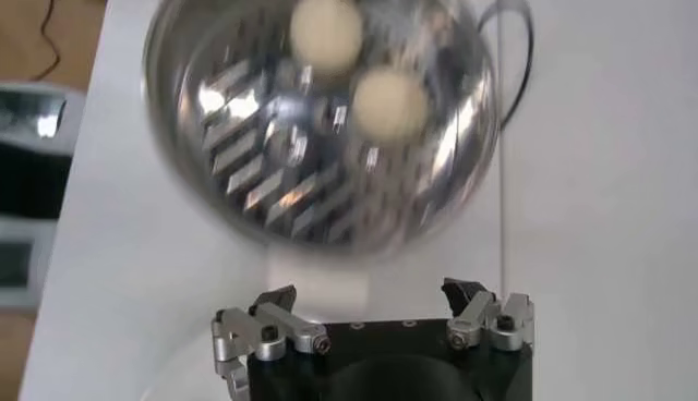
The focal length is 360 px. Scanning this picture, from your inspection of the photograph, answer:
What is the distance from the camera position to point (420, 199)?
1.188 ft

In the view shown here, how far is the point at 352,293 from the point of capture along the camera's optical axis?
496mm

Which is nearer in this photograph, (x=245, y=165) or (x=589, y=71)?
(x=245, y=165)

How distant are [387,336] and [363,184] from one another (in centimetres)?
22.0

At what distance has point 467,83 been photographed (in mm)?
350

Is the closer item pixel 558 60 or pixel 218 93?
pixel 218 93

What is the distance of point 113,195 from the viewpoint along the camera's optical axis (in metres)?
0.447

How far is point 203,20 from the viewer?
0.315 m

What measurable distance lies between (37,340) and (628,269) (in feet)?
2.573

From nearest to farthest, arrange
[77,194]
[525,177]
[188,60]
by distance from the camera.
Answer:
[188,60]
[77,194]
[525,177]

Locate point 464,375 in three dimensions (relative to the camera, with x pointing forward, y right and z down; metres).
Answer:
(0.134, 0.042, 0.063)

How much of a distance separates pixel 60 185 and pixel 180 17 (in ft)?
2.651

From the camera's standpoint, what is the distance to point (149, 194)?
1.497ft

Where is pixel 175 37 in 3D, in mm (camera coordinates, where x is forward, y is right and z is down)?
(295, -146, -140)

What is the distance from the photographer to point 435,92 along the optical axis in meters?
0.371

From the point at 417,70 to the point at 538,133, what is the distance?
11.46 inches

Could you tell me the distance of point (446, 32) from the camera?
347 millimetres

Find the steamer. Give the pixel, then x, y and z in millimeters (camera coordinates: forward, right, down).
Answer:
[219,163], at (340, -125, -41)
